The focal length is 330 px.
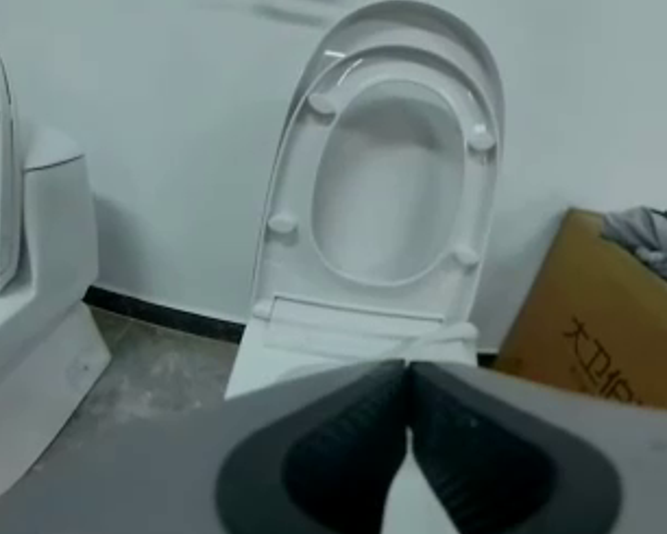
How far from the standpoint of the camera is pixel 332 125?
0.44 metres

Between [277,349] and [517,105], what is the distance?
2.347 feet

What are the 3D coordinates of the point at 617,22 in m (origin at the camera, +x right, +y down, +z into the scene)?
(0.671, -0.569, 0.462)

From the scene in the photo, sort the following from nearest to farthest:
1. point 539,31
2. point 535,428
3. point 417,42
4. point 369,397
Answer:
1. point 535,428
2. point 369,397
3. point 417,42
4. point 539,31

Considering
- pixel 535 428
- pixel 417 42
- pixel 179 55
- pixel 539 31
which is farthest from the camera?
pixel 179 55

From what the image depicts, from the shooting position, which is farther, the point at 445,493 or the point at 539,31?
the point at 539,31

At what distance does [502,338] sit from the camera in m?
0.99

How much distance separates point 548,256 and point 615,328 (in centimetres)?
32.3

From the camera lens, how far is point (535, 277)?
861 millimetres

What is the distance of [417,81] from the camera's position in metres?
0.40

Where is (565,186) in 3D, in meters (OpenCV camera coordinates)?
(0.603, -0.193, 0.706)

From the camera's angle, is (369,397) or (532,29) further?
(532,29)

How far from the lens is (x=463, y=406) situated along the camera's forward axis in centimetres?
8.1

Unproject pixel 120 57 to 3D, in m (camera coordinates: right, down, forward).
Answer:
(-0.534, -0.464, 0.644)

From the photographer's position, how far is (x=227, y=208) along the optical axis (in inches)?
32.27

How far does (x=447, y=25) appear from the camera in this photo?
406 mm

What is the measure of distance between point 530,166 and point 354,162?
19.21 inches

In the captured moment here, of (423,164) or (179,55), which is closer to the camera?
(423,164)

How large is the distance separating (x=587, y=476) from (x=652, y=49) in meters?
1.05

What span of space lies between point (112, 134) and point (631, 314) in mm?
1251

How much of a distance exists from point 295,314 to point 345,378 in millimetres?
474

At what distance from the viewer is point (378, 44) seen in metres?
0.39

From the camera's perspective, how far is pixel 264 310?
1.875ft
